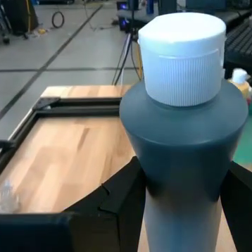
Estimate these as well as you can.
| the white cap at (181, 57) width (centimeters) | 2.4 |
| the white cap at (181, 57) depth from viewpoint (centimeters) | 6.2 |
